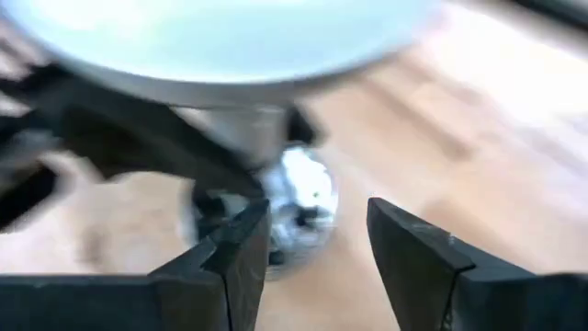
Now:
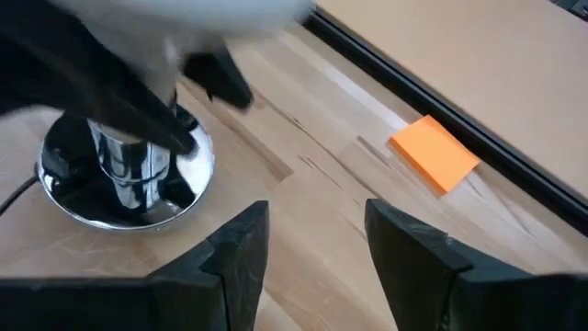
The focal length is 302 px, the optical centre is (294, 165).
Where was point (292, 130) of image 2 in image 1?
[471, 102]
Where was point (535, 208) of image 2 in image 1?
out of view
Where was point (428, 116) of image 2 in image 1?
out of view
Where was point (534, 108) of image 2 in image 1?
out of view
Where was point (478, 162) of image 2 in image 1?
out of view
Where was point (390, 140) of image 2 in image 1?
out of view
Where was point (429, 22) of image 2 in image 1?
out of view
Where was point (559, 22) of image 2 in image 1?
out of view
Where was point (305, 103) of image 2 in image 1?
[480, 70]
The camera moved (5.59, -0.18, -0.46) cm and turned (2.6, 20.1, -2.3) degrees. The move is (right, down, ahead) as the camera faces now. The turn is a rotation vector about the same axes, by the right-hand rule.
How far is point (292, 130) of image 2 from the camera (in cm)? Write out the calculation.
Same point in image 1: (471, 102)
Lens distortion: small
Corrected for the turn = (471, 102) rotated by (-2.6, -20.1, 2.3) degrees = (350, 127)
Disparity in x = 350 - 292 = 58 px
Pixels from centre = 350 - 294 = 56 px
Depth = (focal length × move right - pixels from centre × move ahead) / disparity = (302 × 5.59 - 56 × (-0.46)) / 58 = (1688.18 - (-25.76)) / 58 = 1713.94 / 58 = 29.6 cm
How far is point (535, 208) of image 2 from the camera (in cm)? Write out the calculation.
Same point in image 1: out of view, so can't triangulate
Estimated depth ≈ 31.7 cm
